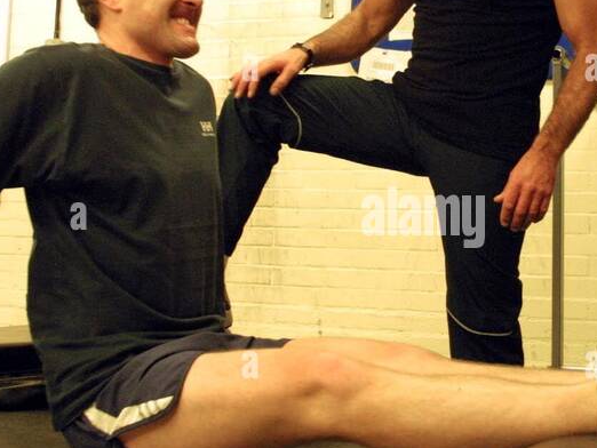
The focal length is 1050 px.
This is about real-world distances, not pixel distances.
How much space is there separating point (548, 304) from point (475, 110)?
69.8 inches

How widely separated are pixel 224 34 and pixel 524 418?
334 cm

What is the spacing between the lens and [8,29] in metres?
5.03

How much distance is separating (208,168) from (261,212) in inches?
97.4

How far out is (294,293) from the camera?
171 inches

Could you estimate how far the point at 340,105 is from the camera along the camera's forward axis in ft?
7.87

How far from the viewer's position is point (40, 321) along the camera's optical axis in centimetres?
180

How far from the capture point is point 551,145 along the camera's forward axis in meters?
2.22

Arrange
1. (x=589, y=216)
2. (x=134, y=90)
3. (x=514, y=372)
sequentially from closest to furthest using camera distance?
1. (x=514, y=372)
2. (x=134, y=90)
3. (x=589, y=216)

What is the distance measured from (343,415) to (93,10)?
91 cm

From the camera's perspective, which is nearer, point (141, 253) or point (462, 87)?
point (141, 253)

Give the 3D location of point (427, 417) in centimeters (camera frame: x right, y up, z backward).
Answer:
(18, -28, -150)

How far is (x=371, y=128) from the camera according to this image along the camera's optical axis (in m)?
2.37

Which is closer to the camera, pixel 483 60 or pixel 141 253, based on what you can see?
pixel 141 253

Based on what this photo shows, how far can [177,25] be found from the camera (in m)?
1.95

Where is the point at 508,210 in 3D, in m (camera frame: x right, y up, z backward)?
(0.45, 0.03, -2.21)

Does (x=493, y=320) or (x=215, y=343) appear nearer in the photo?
(x=215, y=343)

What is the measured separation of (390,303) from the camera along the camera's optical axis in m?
4.16

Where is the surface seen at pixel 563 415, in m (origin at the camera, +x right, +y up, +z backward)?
(0.37, -0.27, -1.44)

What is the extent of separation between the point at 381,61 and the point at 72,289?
2.03 meters

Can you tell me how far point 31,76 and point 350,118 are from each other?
831mm

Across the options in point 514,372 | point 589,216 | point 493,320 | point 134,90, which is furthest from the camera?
point 589,216

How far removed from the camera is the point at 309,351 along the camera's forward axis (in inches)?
62.2
